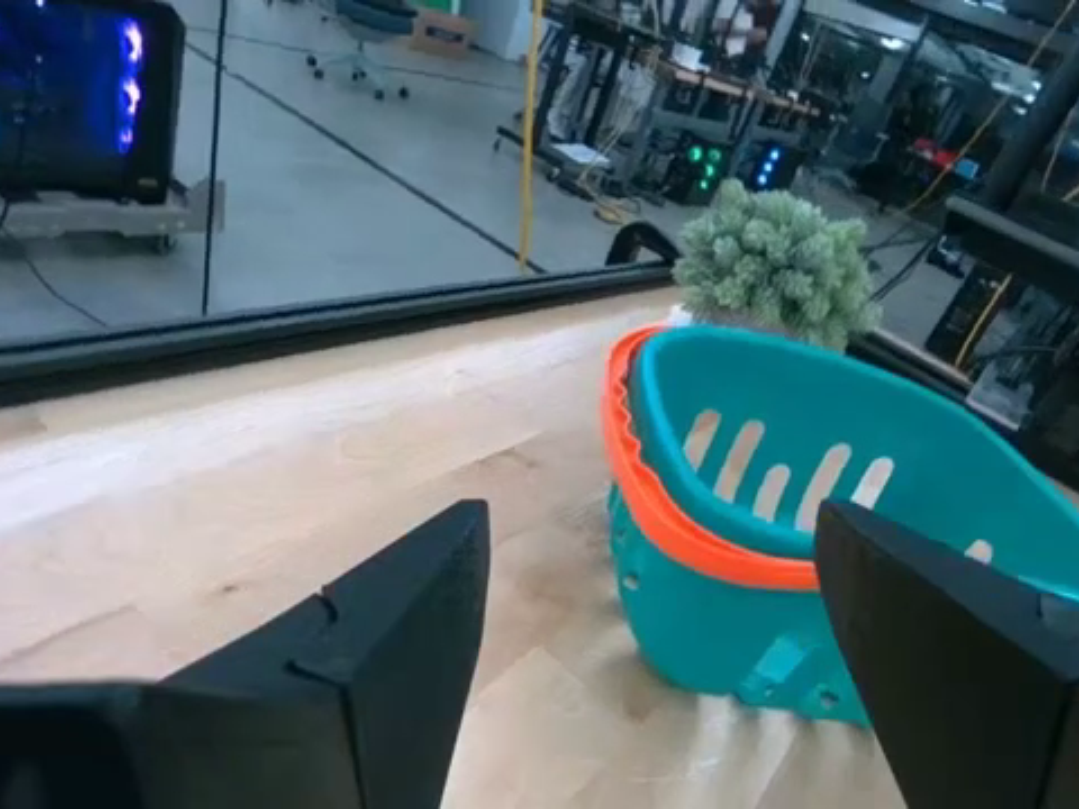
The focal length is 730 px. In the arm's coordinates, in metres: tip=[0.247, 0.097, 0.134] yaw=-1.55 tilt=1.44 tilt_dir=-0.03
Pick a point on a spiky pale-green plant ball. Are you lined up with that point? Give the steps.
Spiky pale-green plant ball: pixel (772, 257)
Going straight down, the gripper lands: below the image
Offset right in the image ≈ 0.128 m
Offset up in the image ≈ 0.393 m
Image right, in the arm's axes = (cos(yaw), sin(yaw)) = (cos(-1.55), sin(-1.55)) = (0.021, -1.000)
Image up, in the arm's axes = (-sin(yaw), cos(yaw)) = (1.000, 0.021)
Move = offset right × image right + offset up × image up = 0.128 × (0.021, -1.000) + 0.393 × (1.000, 0.021) = (0.396, -0.120) m
Goal = tip + move = (0.247, 0.097) + (0.396, -0.120) = (0.643, -0.023) m
Distance to move = √(0.396² + (-0.120)²) = 0.414 m
Lined up (within 0.02 m)? 0.414 ≥ 0.02, so no
